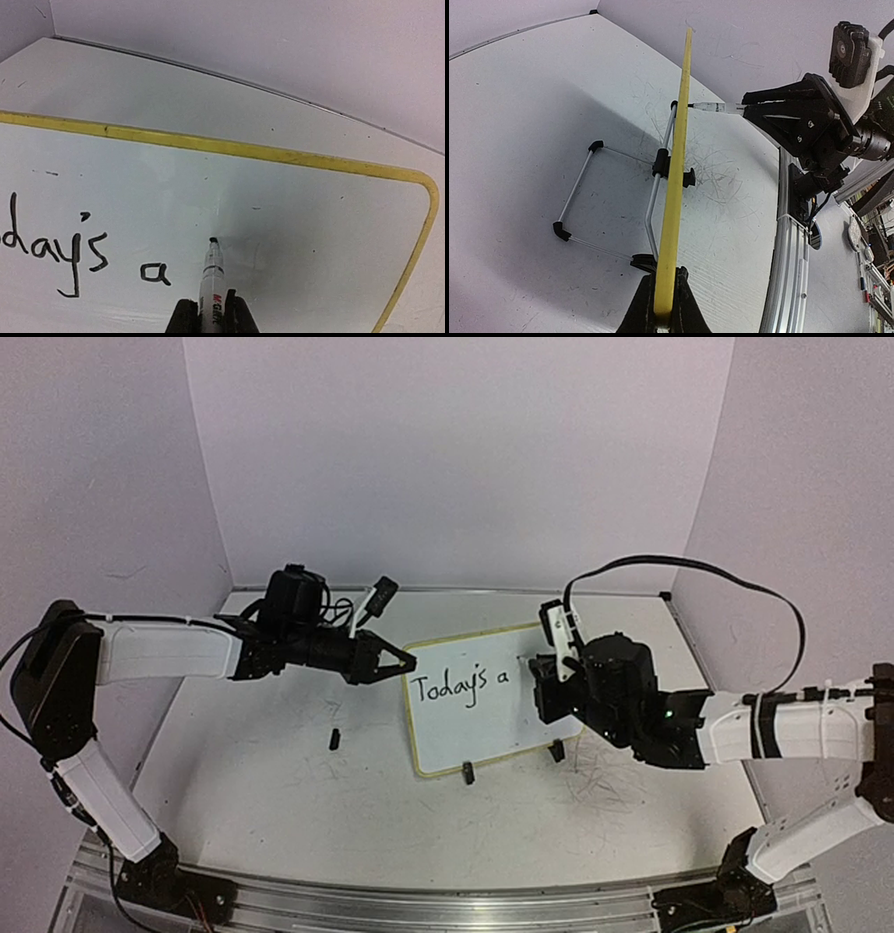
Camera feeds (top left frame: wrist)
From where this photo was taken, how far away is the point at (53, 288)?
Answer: approximately 16.4 cm
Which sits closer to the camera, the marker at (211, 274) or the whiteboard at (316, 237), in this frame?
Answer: the marker
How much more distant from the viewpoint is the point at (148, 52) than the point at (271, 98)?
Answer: approximately 13.4 cm
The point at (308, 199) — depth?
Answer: approximately 14.2 cm
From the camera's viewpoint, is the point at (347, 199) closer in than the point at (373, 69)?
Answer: yes
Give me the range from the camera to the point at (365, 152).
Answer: approximately 45.9 cm
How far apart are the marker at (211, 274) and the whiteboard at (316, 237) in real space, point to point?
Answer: approximately 6.0 cm
